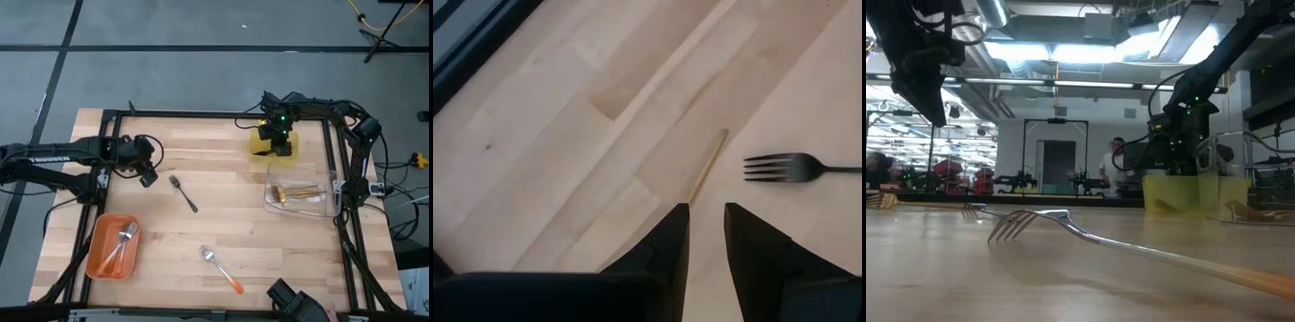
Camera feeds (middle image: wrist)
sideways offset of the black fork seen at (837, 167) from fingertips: Right: 120 mm.
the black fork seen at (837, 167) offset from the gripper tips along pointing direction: 126 mm.
